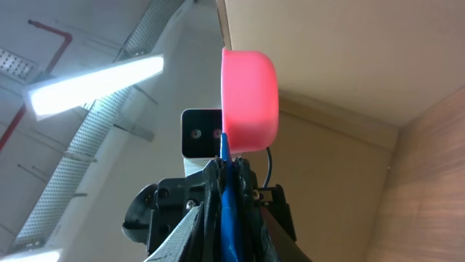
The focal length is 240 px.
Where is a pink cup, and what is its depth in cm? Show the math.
Location: (250, 98)
Endpoints: (249, 51), (249, 151)
Apparent size = 151 - 51 = 100 px
True size ≈ 6.5 cm
Distance = focal length · true size / apparent size = 240 · 6.5 / 100 = 15.6 cm
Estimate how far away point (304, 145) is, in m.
1.002
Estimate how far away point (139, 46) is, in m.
2.072
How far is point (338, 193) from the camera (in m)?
0.923
